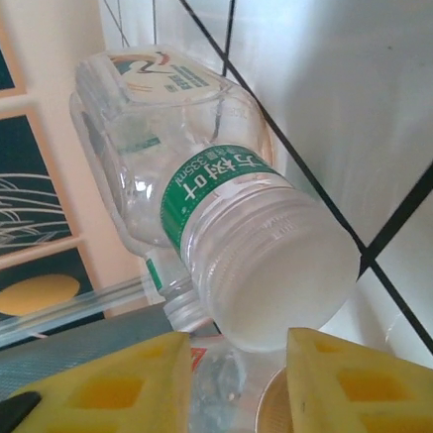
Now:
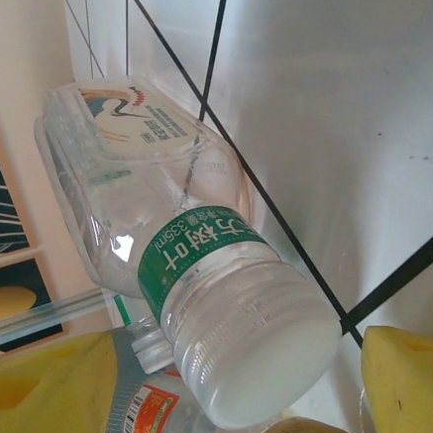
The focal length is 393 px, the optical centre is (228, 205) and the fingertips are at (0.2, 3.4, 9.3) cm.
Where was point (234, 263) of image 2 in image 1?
[249, 189]
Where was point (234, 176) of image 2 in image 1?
[254, 123]
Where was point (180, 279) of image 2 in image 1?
[199, 206]
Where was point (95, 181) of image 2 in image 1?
[124, 132]
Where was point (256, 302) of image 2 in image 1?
[266, 220]
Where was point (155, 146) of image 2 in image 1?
[178, 95]
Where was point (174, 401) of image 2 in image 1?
[205, 353]
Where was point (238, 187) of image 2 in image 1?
[259, 135]
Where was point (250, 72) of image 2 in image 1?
[267, 22]
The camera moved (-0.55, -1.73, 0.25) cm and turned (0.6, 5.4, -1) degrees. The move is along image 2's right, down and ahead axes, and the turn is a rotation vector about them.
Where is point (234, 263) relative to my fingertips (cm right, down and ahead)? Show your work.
In image 1: (249, 189)
Lens distortion: small
Corrected for the turn = (249, 189) rotated by (-0.6, -5.4, 1) degrees = (212, 193)
Shift in y = 193 - 263 = -70 px
Pixels from centre = 193 - 205 = -12 px
Depth = (focal length * move down - pixels from centre * move ahead) / shift = (393 * (-1.73) - (-12) * 0.25) / (-70) = (-679.89 - (-3)) / (-70) = -676.89 / (-70) = 9.7 cm
Right of the camera = (x - centre x) * depth / focal length = (234 - 228) * 9.7 / 393 = 0.1 cm
Down from the camera = (y - centre y) * depth / focal length = (263 - 205) * 9.7 / 393 = 1.4 cm
From the fingertips = (right, down, depth) - fingertips = (0.1, 1.4, 9.7) - (0.2, 3.4, 9.3) = (-0.1, -2.0, 0.4) cm
Is that point where the fingertips would close? maybe
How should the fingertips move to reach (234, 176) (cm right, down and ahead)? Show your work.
In image 1: (254, 123)
Lens distortion: small
Corrected for the turn = (254, 123) rotated by (-0.6, -5.4, 1) degrees = (218, 128)
Shift in y = 128 - 176 = -48 px
Pixels from centre = 128 - 205 = -77 px
Depth = (focal length * move down - pixels from centre * move ahead) / shift = (393 * (-1.73) - (-77) * 0.25) / (-48) = (-679.89 - (-19.25)) / (-48) = -660.64 / (-48) = 13.8 cm
Right of the camera = (x - centre x) * depth / focal length = (234 - 228) * 13.8 / 393 = 0.2 cm
Down from the camera = (y - centre y) * depth / focal length = (176 - 205) * 13.8 / 393 = -1.0 cm
From the fingertips = (right, down, depth) - fingertips = (0.2, -1.0, 13.8) - (0.2, 3.4, 9.3) = (0.0, -4.4, 4.5) cm
Is that point where the fingertips would close? no
